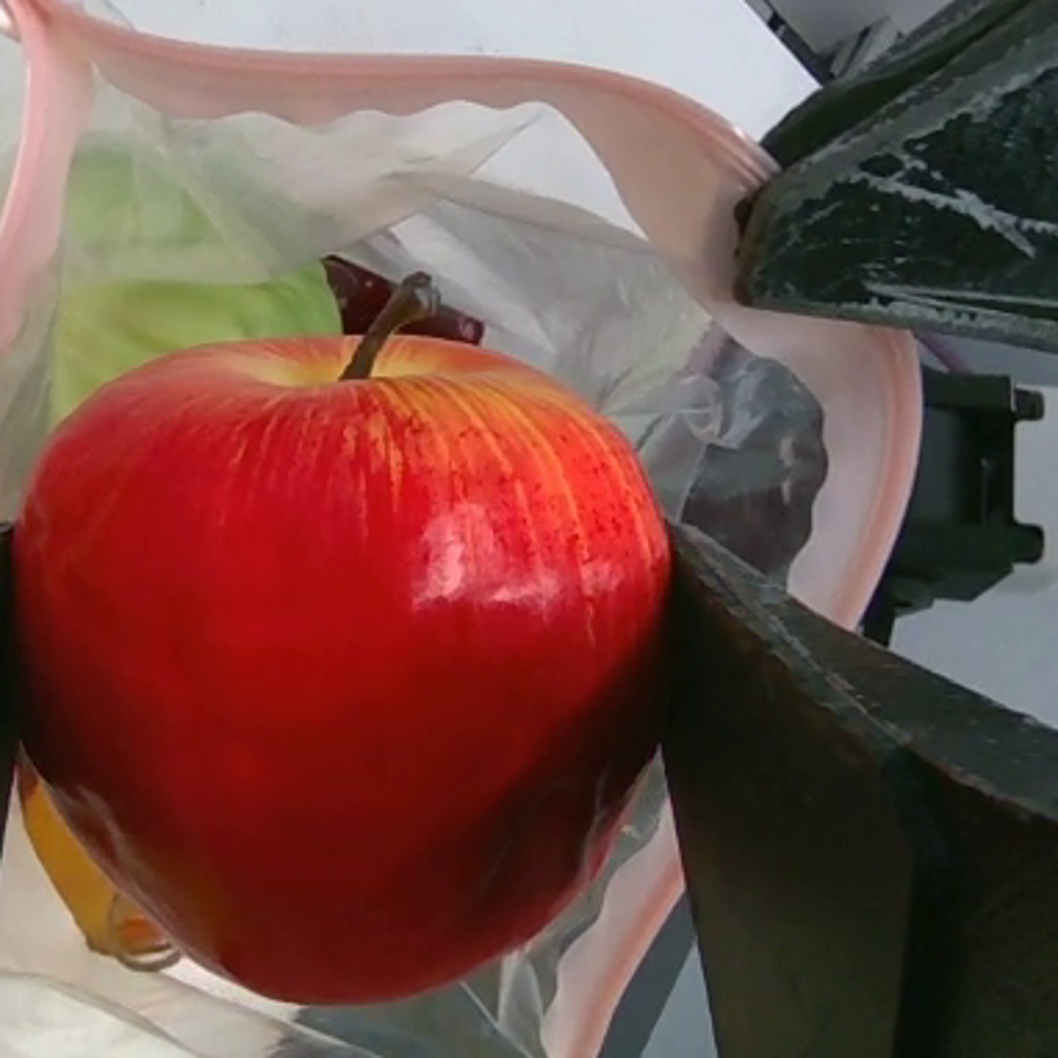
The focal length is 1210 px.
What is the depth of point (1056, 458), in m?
0.39
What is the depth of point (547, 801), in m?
0.11
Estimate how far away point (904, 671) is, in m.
0.10
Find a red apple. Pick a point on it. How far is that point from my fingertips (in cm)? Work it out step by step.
Where the fingertips would meet: at (348, 555), depth ≈ 14.9 cm
Red apple: at (347, 538), depth ≈ 10.7 cm
Ahead = object depth − fingertip depth = 10.7 − 14.9 = -4.2 cm
Right of the fingertips ≈ 0.0 cm
Down from the fingertips ≈ -0.7 cm
Total distance = √(ahead² + right² + down²) = √((-4.2)² + 0.0² + (-0.7)²) = 4.3 cm
